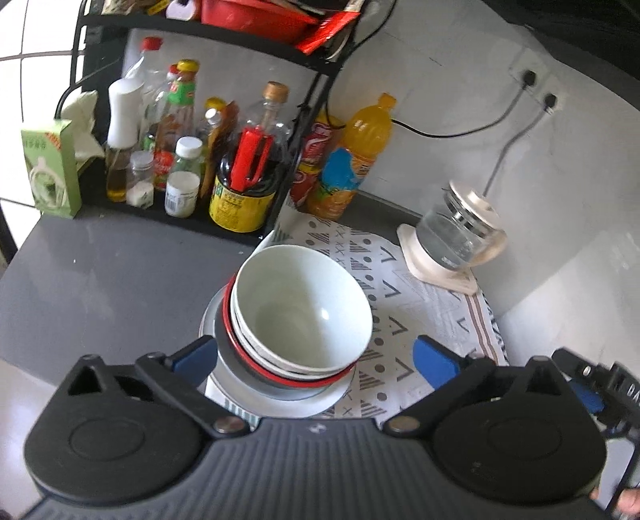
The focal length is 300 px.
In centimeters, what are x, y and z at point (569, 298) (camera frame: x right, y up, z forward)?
(100.7, -13.0, 86.5)

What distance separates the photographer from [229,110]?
0.400 m

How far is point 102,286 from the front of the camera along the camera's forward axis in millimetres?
341

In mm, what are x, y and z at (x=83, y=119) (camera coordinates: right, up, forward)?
(-419, 262, 363)

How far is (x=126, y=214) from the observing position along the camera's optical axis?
427 mm

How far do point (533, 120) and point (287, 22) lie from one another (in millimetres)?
583

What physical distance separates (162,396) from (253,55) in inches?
21.36

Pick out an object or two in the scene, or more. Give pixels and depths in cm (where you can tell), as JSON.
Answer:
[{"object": "red-rimmed bowl", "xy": [256, 366], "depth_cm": 26.6}, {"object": "white bowl", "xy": [300, 312], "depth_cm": 36.2}, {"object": "grey dish", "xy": [224, 340]}, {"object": "orange drink bottle", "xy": [352, 160], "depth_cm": 51.2}, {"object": "glass kettle", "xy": [456, 240]}, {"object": "white plate", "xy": [320, 404], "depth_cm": 32.8}]

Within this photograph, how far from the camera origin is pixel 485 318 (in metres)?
0.651

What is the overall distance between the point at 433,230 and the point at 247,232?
1.234 ft

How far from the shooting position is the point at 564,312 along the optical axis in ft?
2.863

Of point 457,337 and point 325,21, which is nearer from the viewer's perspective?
point 325,21

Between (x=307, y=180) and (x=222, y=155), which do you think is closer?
(x=222, y=155)

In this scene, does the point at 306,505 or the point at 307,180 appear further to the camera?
the point at 307,180

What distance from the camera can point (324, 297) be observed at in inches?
14.26

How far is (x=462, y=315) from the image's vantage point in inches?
24.29

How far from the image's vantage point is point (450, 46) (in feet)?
1.323

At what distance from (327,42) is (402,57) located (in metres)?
0.225
